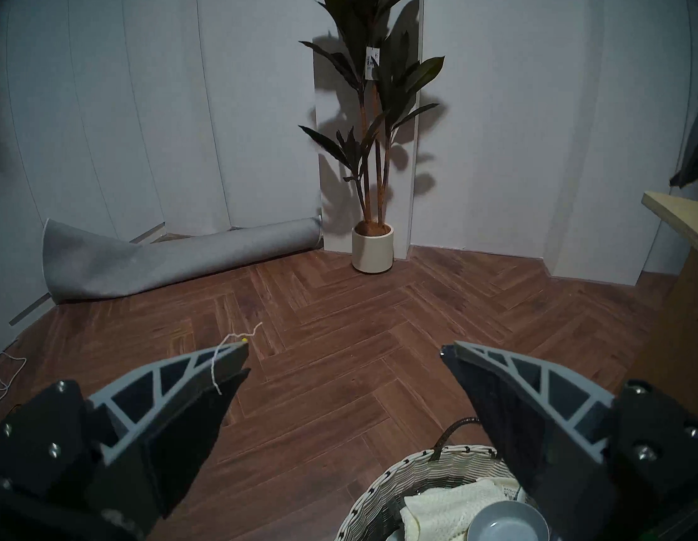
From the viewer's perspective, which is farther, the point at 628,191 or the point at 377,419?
the point at 628,191

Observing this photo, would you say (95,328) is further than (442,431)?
Yes

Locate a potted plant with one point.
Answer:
[371, 125]

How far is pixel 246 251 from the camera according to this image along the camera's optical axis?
1669 mm

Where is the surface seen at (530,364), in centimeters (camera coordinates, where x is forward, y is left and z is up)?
(8.3, -5.2, -2.7)

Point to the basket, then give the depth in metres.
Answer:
[365, 498], 0.436 metres

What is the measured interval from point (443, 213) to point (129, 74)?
2.105 meters

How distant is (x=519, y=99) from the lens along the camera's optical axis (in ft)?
4.399

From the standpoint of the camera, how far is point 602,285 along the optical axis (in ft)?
4.711

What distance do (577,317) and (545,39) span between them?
4.257ft

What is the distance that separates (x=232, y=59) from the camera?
160.0 cm

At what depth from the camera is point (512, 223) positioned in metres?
1.658

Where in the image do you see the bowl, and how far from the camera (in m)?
[506,536], 0.379 m

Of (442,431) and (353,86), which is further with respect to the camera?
(353,86)

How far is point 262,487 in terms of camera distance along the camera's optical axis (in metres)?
0.740

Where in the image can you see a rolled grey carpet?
[178, 260]

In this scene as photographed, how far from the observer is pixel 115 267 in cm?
147.1

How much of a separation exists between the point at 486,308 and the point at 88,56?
2472mm

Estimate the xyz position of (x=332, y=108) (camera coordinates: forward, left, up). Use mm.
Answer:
(1446, 82, 797)

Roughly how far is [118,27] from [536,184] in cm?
257.3

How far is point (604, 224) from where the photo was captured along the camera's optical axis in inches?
52.73
